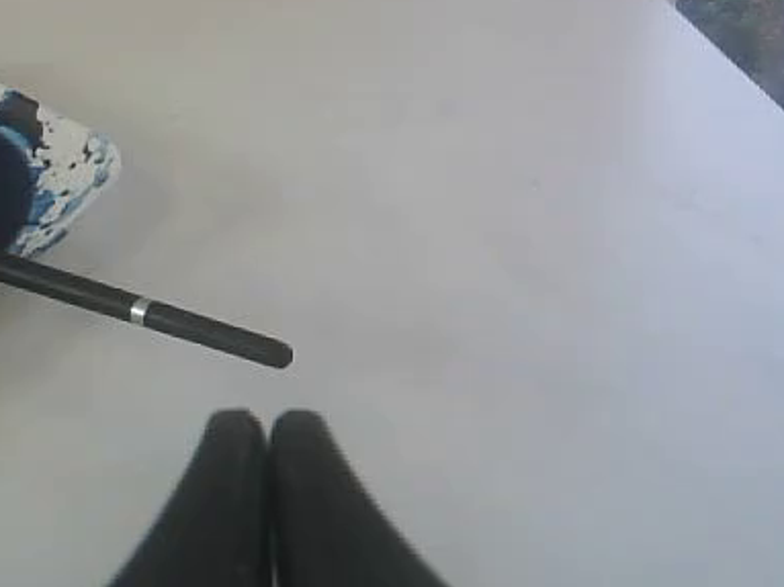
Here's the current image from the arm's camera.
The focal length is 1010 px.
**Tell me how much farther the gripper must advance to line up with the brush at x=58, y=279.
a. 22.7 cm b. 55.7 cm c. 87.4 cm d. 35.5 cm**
a. 22.7 cm

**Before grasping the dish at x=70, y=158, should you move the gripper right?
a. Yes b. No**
b. No

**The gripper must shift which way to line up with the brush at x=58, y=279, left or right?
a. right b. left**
b. left

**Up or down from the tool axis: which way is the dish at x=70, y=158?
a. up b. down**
b. down

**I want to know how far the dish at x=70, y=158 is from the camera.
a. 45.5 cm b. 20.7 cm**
a. 45.5 cm

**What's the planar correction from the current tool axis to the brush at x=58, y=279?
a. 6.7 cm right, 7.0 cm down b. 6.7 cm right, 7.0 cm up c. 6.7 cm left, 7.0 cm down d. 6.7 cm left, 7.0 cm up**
c. 6.7 cm left, 7.0 cm down

